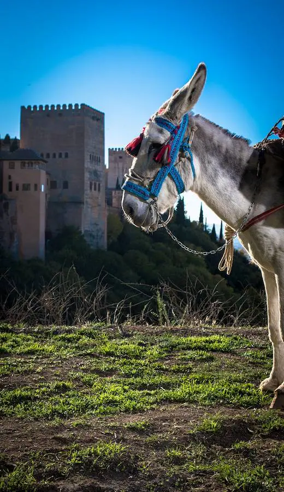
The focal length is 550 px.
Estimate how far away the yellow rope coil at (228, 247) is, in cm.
356.6
